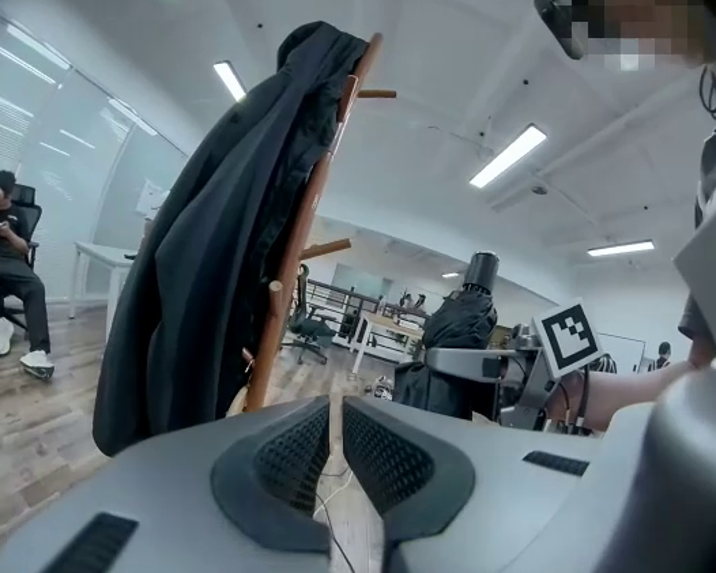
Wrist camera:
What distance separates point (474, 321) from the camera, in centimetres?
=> About 22.8 centimetres.
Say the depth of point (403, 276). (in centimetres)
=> 442.4 centimetres or so.
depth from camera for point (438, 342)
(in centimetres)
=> Roughly 23.4 centimetres.
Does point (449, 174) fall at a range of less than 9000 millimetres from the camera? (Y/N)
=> Y
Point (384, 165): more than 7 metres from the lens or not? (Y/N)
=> N
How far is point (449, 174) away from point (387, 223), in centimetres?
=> Roughly 153.2 centimetres in a straight line.
